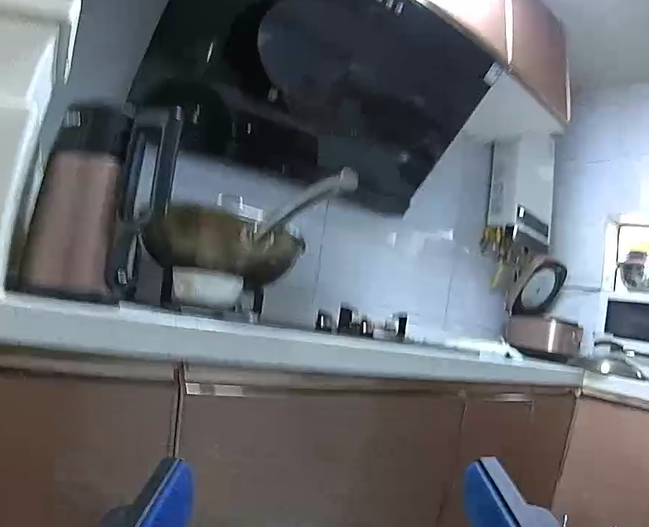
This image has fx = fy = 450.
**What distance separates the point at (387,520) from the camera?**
roughly 70.7 cm

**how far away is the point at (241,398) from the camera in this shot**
roughly 54.9 cm

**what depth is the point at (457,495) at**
roughly 82.1 cm

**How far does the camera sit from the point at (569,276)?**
roughly 179.7 cm

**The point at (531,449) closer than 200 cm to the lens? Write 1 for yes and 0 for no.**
1

